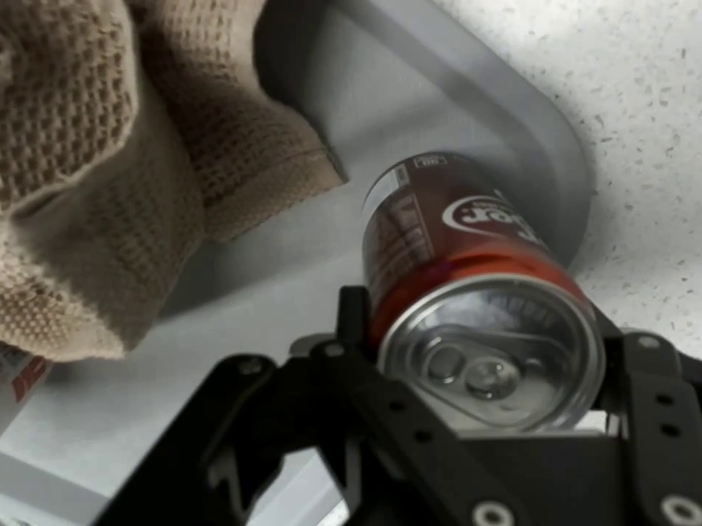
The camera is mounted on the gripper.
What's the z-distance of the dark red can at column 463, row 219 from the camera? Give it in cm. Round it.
15 cm.
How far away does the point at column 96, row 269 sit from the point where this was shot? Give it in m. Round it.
0.14 m.
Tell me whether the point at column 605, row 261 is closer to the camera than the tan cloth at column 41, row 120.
Nope.
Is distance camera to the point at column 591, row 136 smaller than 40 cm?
Yep.
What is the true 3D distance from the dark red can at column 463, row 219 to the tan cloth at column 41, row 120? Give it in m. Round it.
0.13 m.
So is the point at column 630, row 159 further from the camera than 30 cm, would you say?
Nope.
